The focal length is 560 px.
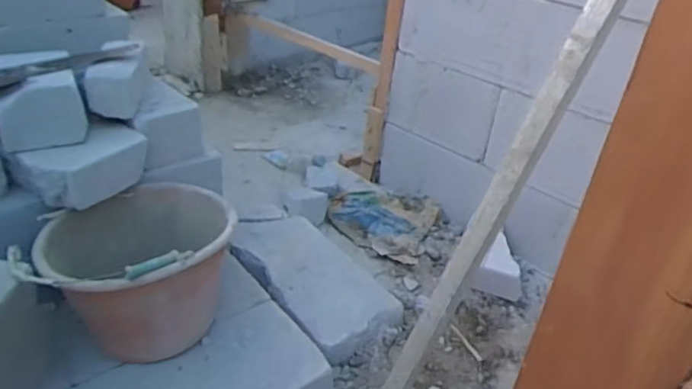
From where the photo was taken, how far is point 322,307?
3.527 feet

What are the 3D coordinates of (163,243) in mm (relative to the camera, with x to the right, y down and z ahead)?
(-349, 94, 1069)

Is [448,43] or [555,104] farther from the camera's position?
[448,43]

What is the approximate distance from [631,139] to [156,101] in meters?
0.92

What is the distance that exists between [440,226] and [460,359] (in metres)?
0.47

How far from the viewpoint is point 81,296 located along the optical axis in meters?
0.73

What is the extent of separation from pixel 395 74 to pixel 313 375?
863 mm

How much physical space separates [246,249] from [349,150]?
751 millimetres

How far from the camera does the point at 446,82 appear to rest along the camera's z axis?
1.39 m

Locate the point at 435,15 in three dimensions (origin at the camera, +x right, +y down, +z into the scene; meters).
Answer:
(0.218, -0.435, 1.362)

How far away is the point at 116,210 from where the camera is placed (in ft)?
2.92

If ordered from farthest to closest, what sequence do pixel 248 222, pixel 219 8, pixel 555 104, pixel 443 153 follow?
pixel 219 8
pixel 443 153
pixel 248 222
pixel 555 104

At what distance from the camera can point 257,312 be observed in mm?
972

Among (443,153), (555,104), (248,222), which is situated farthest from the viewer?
(443,153)

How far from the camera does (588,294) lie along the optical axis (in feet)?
1.33

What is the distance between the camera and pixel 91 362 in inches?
32.45

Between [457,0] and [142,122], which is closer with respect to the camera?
[142,122]

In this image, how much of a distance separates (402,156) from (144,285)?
94.5 cm

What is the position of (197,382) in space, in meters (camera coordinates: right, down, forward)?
(-0.232, 0.292, 0.870)

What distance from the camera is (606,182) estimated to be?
14.57 inches

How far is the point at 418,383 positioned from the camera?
1.03 meters

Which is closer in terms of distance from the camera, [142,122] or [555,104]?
[555,104]

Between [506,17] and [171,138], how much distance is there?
0.76m
